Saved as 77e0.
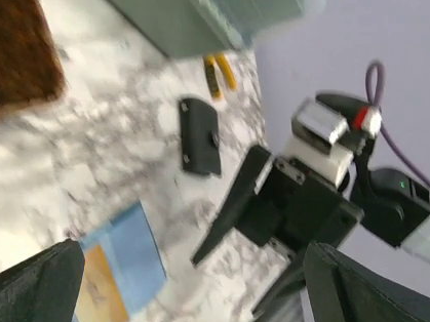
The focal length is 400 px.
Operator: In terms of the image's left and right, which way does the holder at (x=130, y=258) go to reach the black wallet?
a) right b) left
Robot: a
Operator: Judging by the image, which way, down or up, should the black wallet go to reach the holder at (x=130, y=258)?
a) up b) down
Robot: b
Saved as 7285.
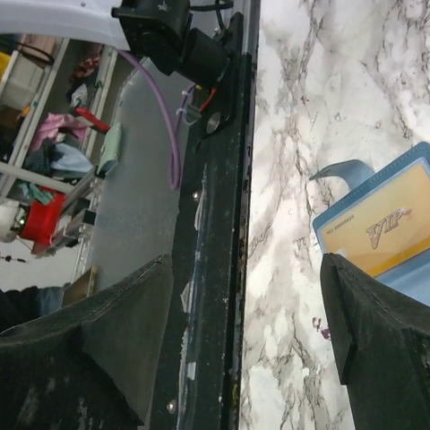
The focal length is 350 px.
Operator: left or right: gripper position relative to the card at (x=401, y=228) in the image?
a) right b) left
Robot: b
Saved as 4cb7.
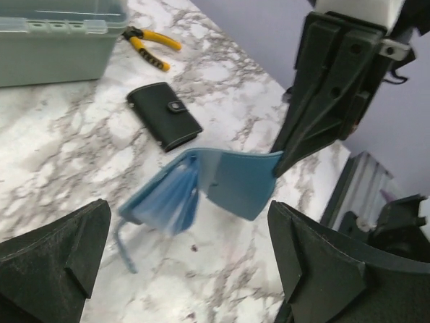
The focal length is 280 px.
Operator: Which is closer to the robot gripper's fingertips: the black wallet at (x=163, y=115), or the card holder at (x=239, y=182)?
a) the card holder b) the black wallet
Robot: a
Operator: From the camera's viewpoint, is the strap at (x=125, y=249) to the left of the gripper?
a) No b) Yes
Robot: b
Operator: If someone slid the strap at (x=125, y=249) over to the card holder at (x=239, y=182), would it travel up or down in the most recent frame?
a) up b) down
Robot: a
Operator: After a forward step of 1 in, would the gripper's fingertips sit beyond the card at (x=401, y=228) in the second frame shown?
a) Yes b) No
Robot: b
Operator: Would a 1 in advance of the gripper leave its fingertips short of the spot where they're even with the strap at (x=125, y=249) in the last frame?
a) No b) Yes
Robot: b
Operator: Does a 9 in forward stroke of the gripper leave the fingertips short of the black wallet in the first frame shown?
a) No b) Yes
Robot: b
